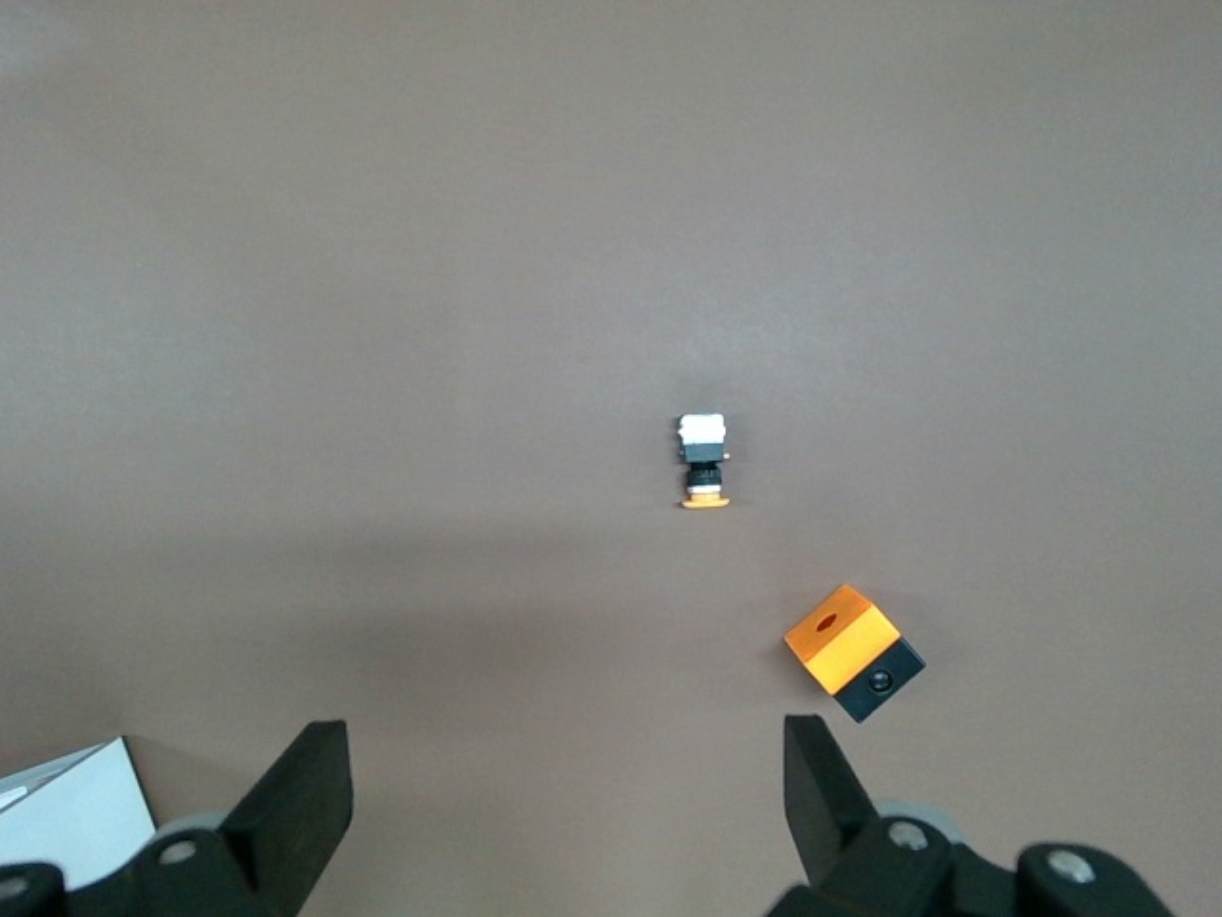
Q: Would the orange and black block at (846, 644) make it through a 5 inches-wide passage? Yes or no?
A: yes
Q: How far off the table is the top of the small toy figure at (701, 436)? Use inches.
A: Its top is 1.1 inches up.
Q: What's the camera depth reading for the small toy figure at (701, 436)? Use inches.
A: About 23.7 inches.
